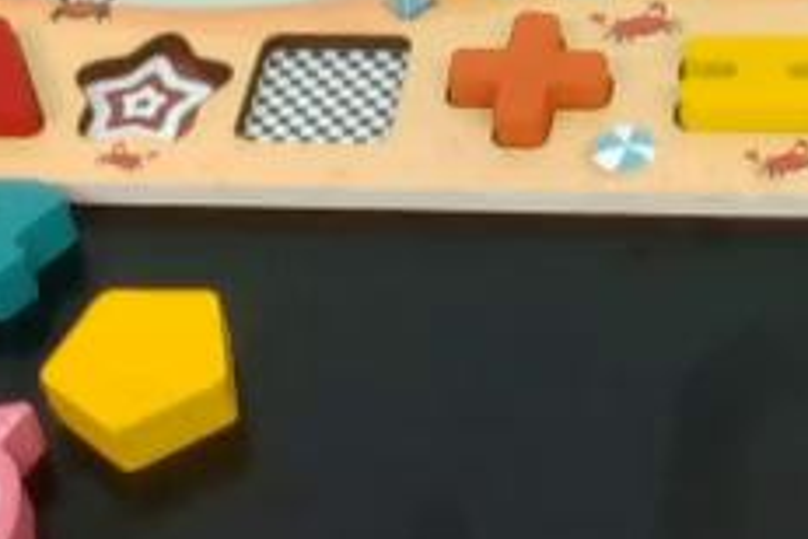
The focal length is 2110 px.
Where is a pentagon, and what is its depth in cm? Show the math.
Location: (145, 376)
Edges: (44, 391), (232, 367)
Apparent span = √((232 − 44)² + (391 − 367)²) = 190 px
Physical span ≈ 3.0 cm
Distance from the camera = focal length × physical span / apparent span = 2110 × 3.0 / 190 = 33.3 cm
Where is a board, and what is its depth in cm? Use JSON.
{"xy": [180, 183], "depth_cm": 39.4}
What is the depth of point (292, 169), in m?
0.394
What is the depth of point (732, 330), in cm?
35.5
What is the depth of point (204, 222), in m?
0.385
